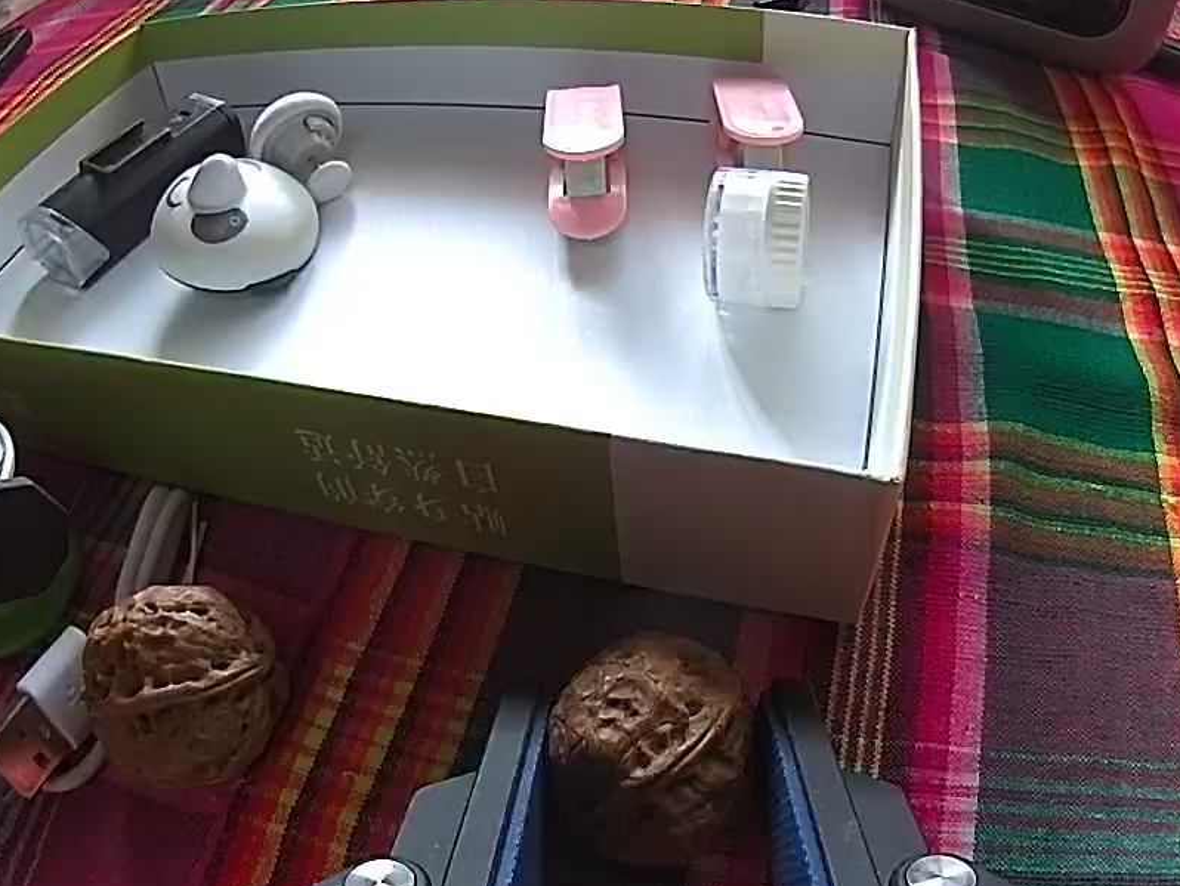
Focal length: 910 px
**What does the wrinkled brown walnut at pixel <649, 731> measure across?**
Roughly 2.4 centimeters.

